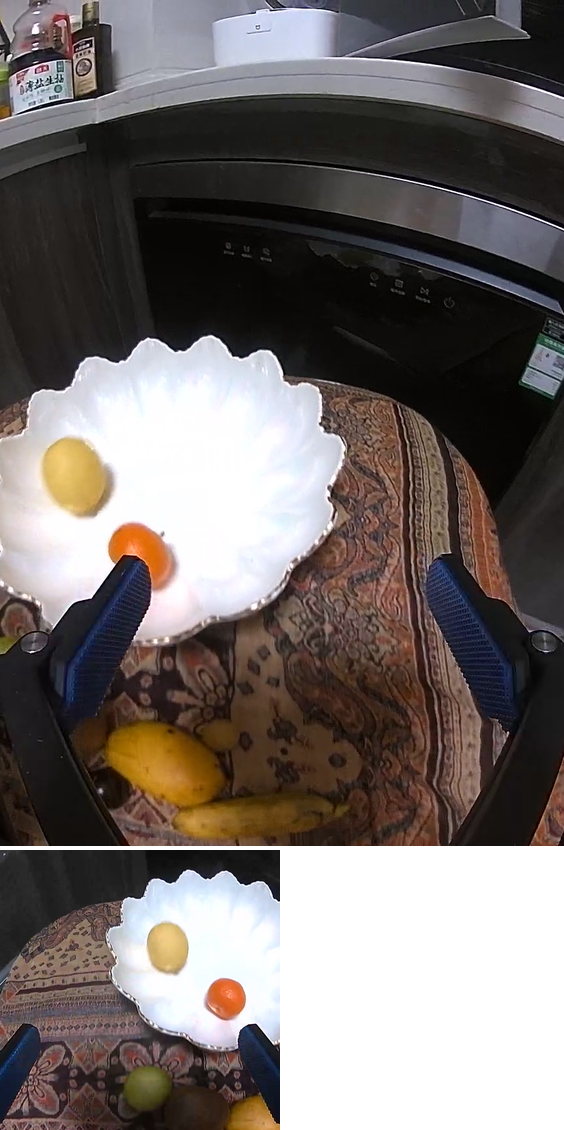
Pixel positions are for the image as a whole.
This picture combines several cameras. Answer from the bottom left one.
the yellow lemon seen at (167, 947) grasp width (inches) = 2.1
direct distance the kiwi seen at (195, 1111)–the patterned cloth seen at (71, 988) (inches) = 8.8
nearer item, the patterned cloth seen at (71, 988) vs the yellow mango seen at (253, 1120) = yellow mango
